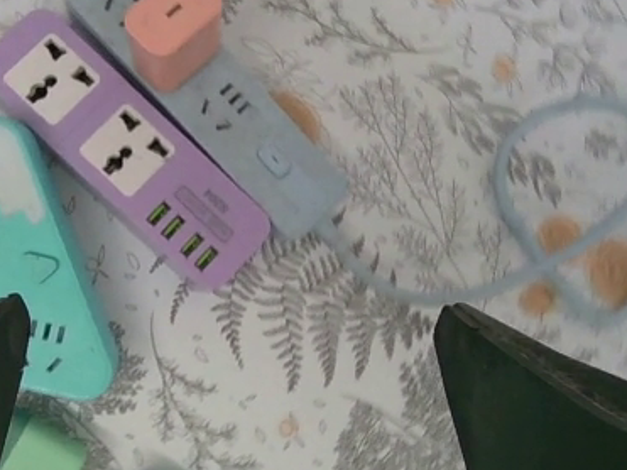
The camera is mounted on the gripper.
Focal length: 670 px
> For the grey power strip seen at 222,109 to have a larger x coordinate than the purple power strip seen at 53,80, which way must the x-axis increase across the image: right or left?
right
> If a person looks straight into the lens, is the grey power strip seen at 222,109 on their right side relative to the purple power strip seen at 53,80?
no
